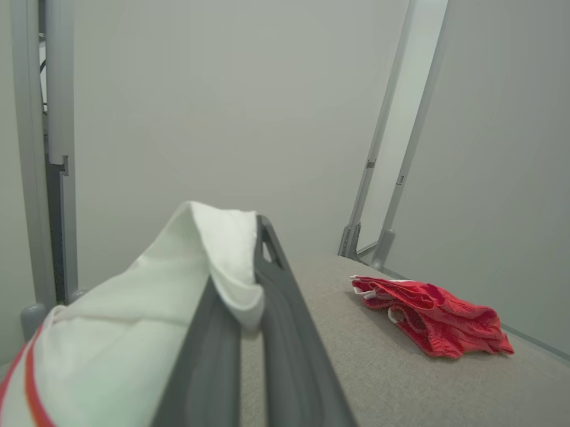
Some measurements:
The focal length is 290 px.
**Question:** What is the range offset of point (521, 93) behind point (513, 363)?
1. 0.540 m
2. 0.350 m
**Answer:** 2

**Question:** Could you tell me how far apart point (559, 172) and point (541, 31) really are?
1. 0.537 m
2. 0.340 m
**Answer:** 2

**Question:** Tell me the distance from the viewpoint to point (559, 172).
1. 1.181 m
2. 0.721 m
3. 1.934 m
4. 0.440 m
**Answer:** 2

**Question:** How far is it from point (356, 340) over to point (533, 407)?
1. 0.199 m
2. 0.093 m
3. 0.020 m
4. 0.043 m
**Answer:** 1

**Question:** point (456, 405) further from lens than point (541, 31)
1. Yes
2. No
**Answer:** 2

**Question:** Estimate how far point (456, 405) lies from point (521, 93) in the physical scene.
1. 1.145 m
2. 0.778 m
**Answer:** 2

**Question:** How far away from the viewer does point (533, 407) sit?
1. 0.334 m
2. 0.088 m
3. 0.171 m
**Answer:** 1

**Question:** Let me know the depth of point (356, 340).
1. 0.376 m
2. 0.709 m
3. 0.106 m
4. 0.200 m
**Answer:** 1

